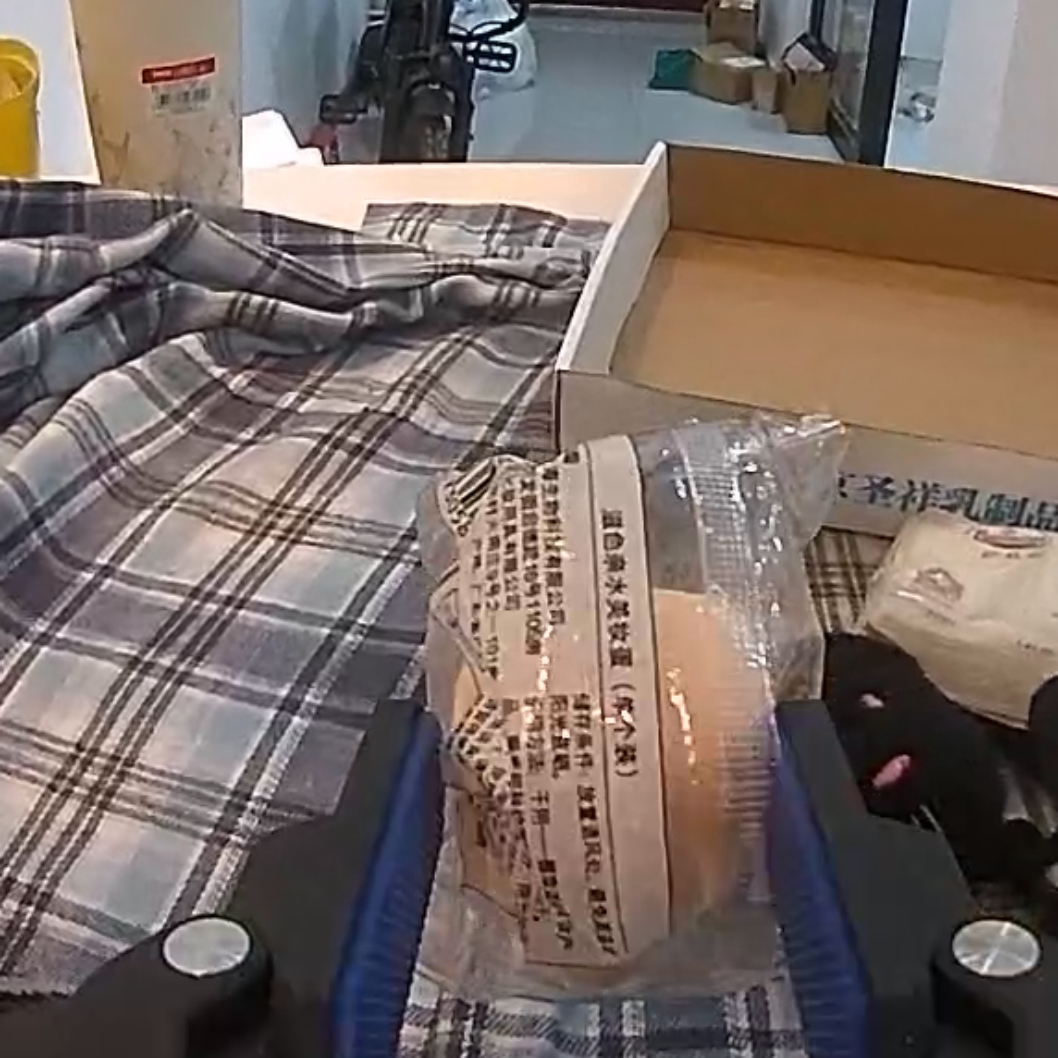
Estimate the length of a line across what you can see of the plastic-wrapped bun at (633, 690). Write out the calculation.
Physical span: about 6.1 cm
Edges: (633, 441), (633, 990)
Span in pixels = 990 - 441 = 549 px
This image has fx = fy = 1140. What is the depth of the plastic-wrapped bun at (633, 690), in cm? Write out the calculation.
Depth = focal length * physical span / span in pixels = 1140 * 6.1 / 549 = 12.7 cm
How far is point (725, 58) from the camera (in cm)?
318.6
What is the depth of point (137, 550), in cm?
30.6
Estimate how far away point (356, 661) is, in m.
0.277
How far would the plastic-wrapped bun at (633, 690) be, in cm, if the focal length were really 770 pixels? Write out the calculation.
Depth = focal length * physical span / span in pixels = 770 * 6.1 / 549 = 8.6 cm
